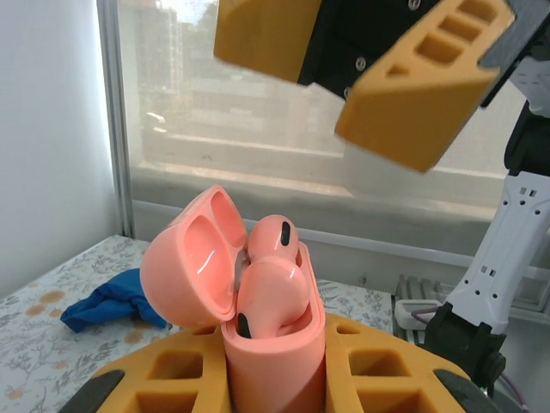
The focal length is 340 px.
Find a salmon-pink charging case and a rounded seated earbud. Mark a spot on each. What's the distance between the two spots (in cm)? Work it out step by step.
Salmon-pink charging case: pixel (276, 373), depth ~ 6.1 cm
Rounded seated earbud: pixel (273, 292), depth ~ 6.5 cm
Offset across the image ~ 1.4 cm
Depth offset = 6.5 - 6.1 = 0.4 cm
Total distance = sqrt(offset across the image**2 + depth offset**2) = sqrt(1.4**2 + 0.4**2) = 1.5 cm
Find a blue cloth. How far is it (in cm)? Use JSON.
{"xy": [117, 298], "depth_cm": 58.1}
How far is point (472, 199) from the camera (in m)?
0.745
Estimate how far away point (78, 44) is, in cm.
73.4
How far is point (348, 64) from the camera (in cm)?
15.7
